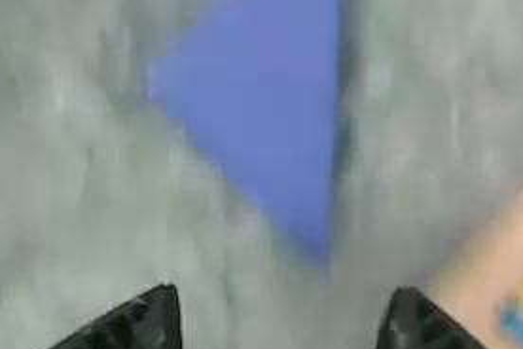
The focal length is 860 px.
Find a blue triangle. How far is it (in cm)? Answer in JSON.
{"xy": [268, 93], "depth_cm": 17.0}
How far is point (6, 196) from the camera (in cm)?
17.4
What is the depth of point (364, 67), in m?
0.17
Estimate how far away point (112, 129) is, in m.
0.17
